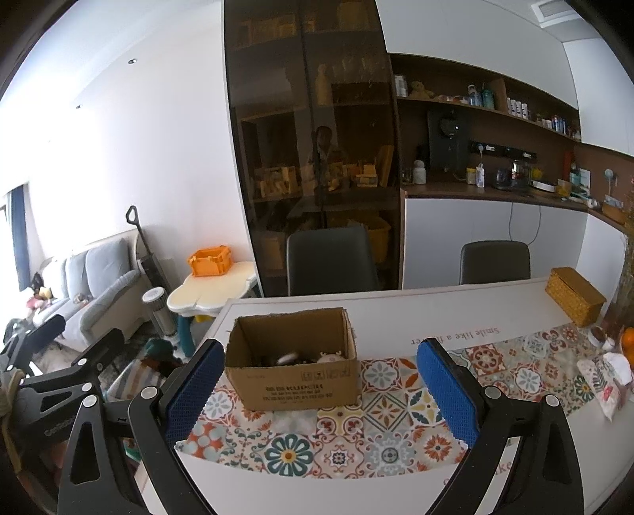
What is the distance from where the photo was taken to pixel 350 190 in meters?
1.24

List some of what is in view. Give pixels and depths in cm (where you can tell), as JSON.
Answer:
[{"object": "woven basket", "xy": [575, 296]}, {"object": "open cardboard box", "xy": [294, 387], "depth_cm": 40.0}, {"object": "white table", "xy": [397, 313], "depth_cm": 69.7}, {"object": "orange", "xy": [629, 341]}]

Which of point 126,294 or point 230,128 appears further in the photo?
point 126,294

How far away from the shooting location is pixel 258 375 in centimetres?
38.1

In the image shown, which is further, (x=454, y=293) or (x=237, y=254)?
(x=237, y=254)

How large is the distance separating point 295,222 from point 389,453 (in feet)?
4.08

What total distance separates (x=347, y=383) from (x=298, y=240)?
2.556ft

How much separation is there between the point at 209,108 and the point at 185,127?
0.24 metres

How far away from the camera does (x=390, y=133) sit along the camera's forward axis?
3.485 feet

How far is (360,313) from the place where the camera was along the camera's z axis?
28.47 inches

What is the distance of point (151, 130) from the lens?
1.34 metres

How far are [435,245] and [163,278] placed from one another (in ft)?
6.51

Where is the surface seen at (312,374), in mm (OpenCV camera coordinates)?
(-14, 168, 382)

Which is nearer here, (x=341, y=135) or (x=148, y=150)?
(x=341, y=135)

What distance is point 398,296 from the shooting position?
77.6cm

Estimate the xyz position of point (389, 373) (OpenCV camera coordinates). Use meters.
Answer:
(0.157, 0.230, 0.510)

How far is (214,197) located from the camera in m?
1.59

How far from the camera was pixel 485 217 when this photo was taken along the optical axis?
1064 mm
